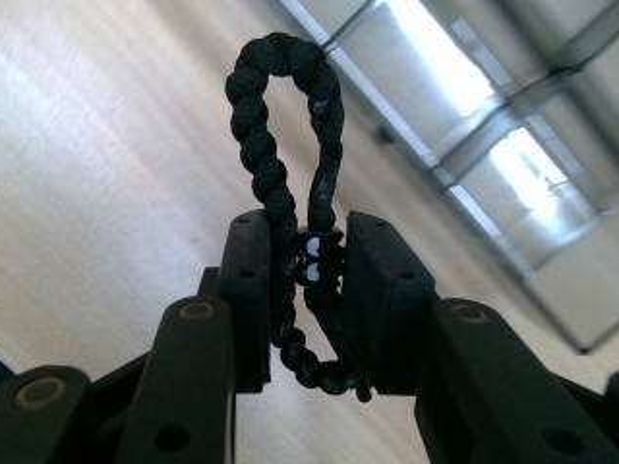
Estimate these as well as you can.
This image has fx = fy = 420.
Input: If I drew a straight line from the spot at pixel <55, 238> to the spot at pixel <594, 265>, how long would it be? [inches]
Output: around 8.4 in
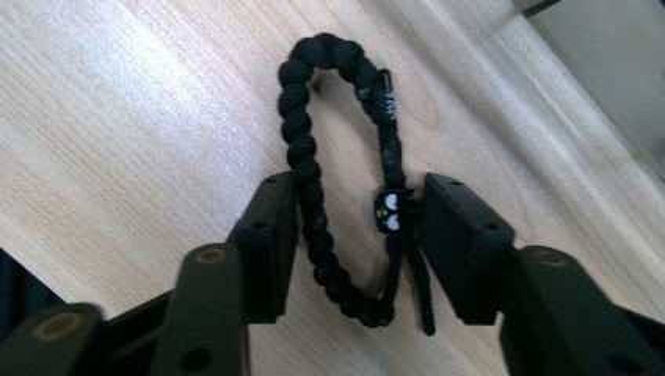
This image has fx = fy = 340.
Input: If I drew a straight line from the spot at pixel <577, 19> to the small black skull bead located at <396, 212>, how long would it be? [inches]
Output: around 2.9 in
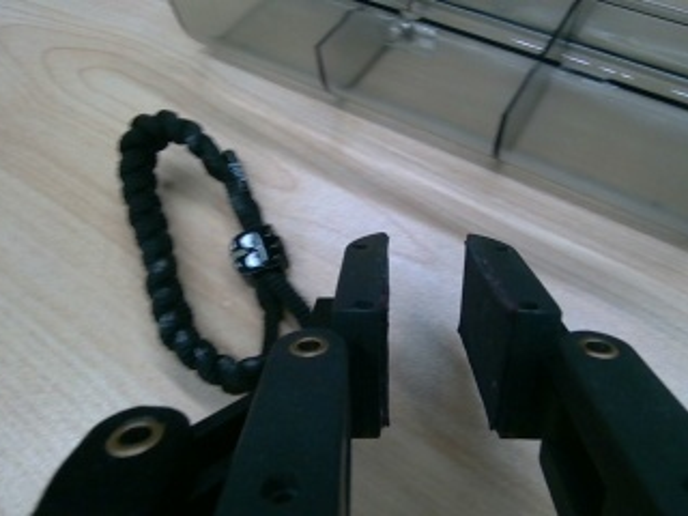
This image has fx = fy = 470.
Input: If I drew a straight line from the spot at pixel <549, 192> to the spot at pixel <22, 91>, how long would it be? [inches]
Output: around 7.4 in
